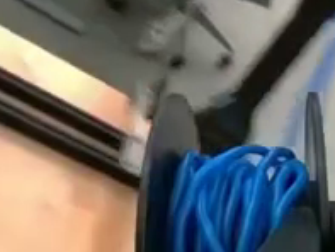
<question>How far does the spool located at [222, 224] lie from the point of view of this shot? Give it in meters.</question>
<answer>0.118 m.</answer>
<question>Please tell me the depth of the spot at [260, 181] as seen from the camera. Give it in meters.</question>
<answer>It's 0.116 m away.</answer>
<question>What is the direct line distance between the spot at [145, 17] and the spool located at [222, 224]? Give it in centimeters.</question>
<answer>It comes to 262.5 cm.</answer>
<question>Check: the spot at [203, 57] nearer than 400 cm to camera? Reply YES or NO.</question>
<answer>YES</answer>
